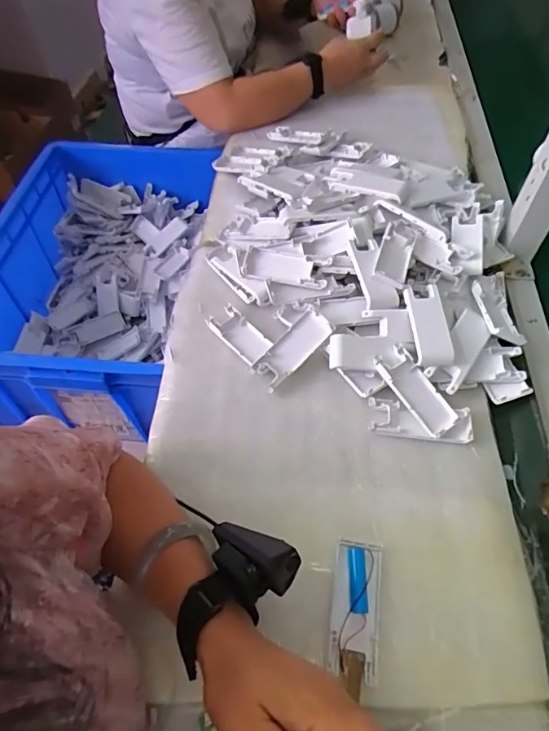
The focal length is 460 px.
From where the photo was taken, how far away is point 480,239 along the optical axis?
574 millimetres

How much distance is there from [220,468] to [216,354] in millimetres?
137

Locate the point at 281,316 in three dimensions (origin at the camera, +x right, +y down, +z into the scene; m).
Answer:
(0.008, -0.059, 0.551)

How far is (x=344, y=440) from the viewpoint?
0.468 m

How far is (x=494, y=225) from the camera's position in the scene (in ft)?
1.981

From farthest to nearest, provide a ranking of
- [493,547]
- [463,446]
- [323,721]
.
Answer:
[463,446], [493,547], [323,721]

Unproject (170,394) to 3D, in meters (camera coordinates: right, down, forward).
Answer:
(-0.115, 0.032, 0.509)

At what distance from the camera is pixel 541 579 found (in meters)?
0.403

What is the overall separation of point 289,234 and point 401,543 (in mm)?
388

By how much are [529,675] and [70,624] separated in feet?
1.131

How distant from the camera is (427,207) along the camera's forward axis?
622mm

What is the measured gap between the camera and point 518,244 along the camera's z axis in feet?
1.948

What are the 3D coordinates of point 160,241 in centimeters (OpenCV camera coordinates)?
(-22.0, -24.0, 89.1)

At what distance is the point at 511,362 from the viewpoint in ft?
1.658

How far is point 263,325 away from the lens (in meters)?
0.566

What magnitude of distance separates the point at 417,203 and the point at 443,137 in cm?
26.0

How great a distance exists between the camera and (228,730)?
25.7cm

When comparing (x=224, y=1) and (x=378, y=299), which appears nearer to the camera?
(x=378, y=299)

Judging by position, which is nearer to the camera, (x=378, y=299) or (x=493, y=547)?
(x=493, y=547)

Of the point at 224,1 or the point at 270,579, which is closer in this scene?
the point at 270,579

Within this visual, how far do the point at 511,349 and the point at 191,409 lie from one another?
0.356 metres

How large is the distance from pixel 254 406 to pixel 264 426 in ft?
0.088

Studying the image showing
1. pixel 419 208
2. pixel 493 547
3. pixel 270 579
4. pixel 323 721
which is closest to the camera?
pixel 323 721
